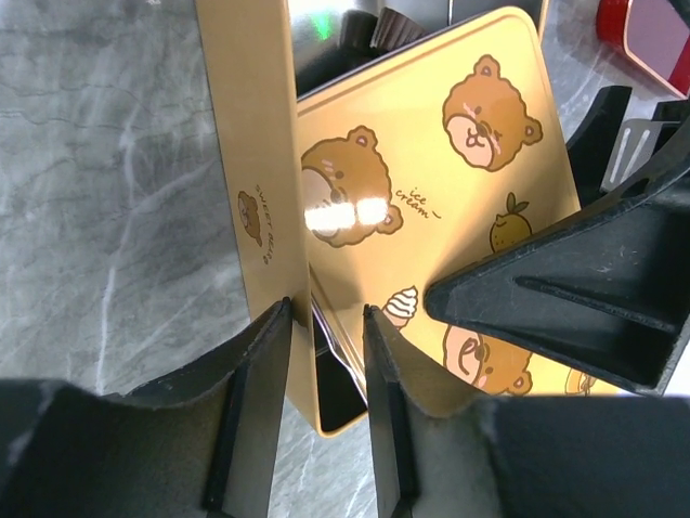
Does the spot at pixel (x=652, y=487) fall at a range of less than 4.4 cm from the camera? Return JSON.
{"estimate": true}
